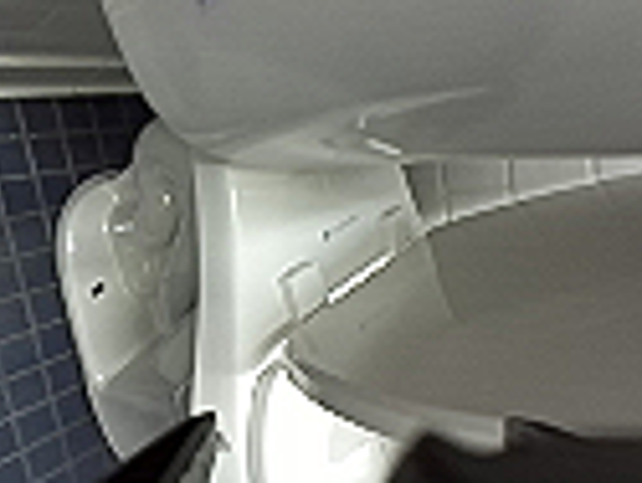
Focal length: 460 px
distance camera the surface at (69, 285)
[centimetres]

61.8

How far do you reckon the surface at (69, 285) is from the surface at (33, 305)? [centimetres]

5.4

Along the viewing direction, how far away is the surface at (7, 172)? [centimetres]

58.1

